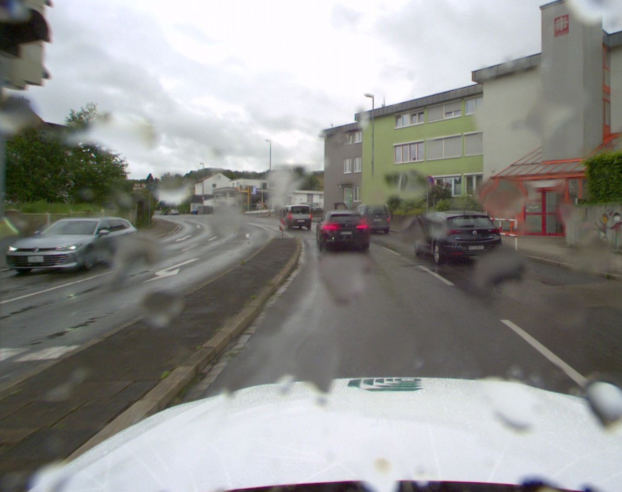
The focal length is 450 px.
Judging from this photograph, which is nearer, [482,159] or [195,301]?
[195,301]

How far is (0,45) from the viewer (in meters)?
2.78

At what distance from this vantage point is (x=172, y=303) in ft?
24.0

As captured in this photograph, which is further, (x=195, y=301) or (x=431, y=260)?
(x=431, y=260)

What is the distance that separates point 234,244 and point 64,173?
647 inches

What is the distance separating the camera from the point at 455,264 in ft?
37.1

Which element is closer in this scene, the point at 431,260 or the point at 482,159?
the point at 431,260

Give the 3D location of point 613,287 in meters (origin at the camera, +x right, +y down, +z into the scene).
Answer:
(5.50, 0.76, 7.49)

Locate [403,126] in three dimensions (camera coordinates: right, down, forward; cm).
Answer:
(860, -1076, 3956)

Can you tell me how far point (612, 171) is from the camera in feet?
43.7

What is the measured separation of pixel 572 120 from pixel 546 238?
759cm

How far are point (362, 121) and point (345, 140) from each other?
20.9 feet

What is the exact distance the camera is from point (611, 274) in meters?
8.38

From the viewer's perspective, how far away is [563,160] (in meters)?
20.8

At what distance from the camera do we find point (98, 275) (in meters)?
12.0

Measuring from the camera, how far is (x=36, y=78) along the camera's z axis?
3.16m

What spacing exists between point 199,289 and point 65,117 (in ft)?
93.6

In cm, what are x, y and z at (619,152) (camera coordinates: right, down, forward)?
(990, -291, 1285)

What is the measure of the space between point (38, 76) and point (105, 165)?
3170cm

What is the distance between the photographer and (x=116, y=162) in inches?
1265

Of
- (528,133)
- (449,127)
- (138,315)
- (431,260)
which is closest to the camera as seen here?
(138,315)

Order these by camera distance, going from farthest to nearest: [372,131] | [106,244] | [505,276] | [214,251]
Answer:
[372,131] → [214,251] → [106,244] → [505,276]

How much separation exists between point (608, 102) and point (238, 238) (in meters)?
22.0
